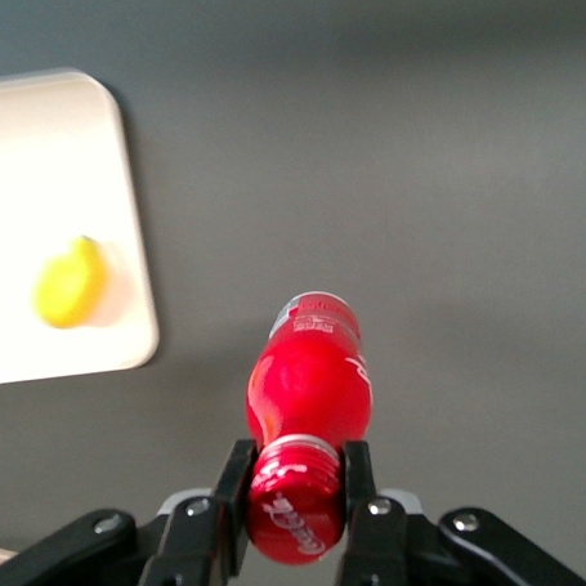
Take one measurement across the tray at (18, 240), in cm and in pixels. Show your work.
Real span ~ 27.5 cm
Edge pixels: (0, 81), (35, 379)
Span in the image = sqrt((35 - 0)**2 + (379 - 81)**2) = 300 px
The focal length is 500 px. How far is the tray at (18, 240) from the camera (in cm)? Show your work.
Distance = focal length * real span / span in the image = 500 * 27.5 / 300 = 45.8 cm
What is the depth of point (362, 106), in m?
0.435
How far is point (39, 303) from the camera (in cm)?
41.9
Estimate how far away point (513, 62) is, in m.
0.427
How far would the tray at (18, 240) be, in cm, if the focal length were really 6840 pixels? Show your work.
Distance = focal length * real span / span in the image = 6840 * 27.5 / 300 = 627.0 cm
